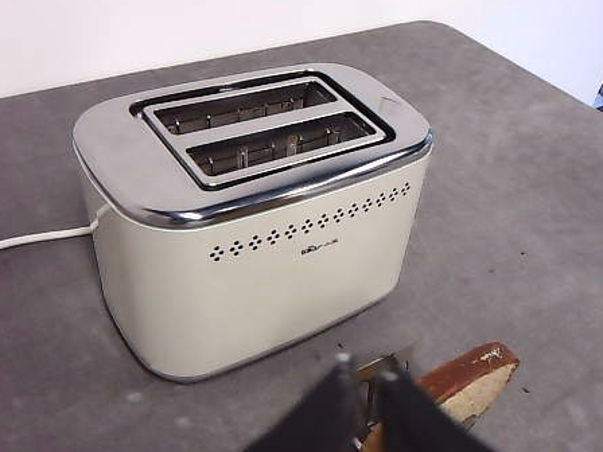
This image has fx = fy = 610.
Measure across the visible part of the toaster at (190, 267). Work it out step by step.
True size ≈ 22.1 cm
Edges: (155, 89), (212, 374)
Size in pixels = √((212 − 155)² + (374 − 89)²) = 291 px
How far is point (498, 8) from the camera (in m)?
1.30
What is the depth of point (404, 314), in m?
0.58
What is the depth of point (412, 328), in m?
0.56
